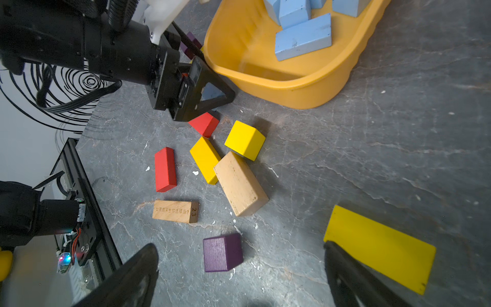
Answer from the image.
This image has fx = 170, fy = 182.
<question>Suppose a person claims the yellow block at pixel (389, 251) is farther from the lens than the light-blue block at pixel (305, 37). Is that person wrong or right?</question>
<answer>Wrong.</answer>
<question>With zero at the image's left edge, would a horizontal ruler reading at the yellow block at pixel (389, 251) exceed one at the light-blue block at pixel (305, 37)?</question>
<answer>Yes.</answer>
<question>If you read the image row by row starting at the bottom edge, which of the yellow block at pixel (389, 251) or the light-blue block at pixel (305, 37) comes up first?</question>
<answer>The yellow block.</answer>
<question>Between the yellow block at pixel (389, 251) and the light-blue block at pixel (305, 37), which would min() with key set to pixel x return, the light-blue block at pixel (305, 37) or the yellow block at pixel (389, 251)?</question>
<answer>The light-blue block.</answer>
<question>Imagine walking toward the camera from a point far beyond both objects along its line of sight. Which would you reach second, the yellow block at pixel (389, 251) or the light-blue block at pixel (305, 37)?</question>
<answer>The yellow block.</answer>
